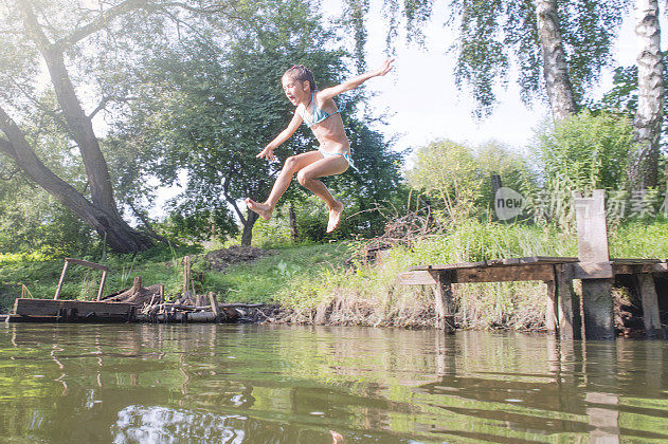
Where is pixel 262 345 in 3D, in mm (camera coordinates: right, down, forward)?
(-629, 1071, 4825)

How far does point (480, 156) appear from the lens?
98.9ft

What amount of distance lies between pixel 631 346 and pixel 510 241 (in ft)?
8.78

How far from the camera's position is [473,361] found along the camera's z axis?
11.6 ft

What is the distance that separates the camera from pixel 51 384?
2.18 metres

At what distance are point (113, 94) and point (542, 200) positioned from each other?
15342 millimetres

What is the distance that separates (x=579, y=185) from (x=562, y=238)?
3.84 ft

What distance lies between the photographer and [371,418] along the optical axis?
5.58ft

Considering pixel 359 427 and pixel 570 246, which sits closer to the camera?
pixel 359 427

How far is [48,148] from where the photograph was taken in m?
23.1

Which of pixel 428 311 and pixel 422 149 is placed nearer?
pixel 428 311

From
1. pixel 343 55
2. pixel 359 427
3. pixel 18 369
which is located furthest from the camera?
pixel 343 55

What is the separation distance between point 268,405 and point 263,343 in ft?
10.9

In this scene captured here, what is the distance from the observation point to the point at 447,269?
6.69 m

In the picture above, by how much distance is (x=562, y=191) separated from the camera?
8656 mm

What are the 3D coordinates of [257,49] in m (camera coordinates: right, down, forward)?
(-2.68, -6.07, 19.10)

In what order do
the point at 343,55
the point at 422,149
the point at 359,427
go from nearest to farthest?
the point at 359,427 < the point at 422,149 < the point at 343,55

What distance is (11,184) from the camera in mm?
19091

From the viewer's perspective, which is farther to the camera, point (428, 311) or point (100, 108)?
point (100, 108)

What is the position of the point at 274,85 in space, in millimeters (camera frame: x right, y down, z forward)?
(-1929, -4453, 17753)

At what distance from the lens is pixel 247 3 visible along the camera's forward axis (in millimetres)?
18538

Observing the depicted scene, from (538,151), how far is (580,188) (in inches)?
38.5

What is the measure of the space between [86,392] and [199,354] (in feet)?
5.74
